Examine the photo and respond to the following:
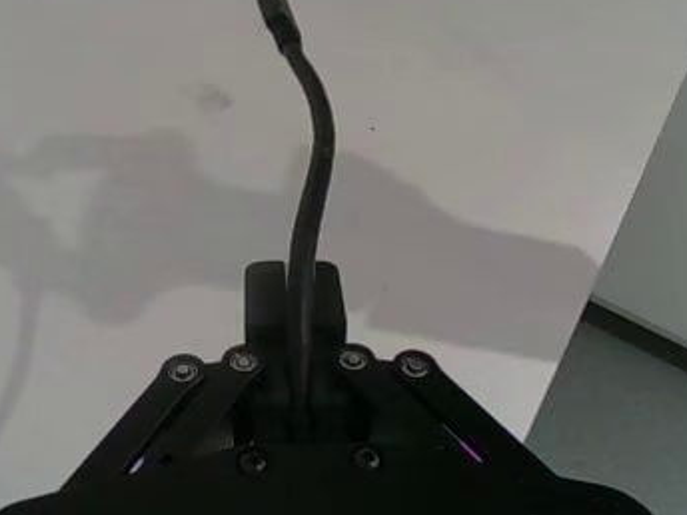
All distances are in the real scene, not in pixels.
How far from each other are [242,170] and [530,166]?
5.84 inches

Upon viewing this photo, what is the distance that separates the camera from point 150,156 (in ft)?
1.21

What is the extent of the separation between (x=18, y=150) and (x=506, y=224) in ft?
0.77

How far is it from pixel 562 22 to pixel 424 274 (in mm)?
216

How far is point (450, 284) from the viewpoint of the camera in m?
0.36

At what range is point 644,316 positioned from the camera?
1.26 m

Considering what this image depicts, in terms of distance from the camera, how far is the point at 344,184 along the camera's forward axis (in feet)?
1.26

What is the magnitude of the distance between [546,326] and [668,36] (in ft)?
0.79

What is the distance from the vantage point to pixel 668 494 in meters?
1.23

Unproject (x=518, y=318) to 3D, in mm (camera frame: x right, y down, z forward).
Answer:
(77, 27, 359)

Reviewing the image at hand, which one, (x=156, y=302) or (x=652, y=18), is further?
(x=652, y=18)

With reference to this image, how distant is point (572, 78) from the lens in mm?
457

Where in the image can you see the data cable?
(304, 206)

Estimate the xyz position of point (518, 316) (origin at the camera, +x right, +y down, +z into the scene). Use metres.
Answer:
(0.077, 0.026, 0.360)

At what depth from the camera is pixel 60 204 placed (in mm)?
345

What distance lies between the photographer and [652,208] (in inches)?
42.60

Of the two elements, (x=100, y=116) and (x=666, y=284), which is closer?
(x=100, y=116)

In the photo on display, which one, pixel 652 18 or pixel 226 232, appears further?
pixel 652 18
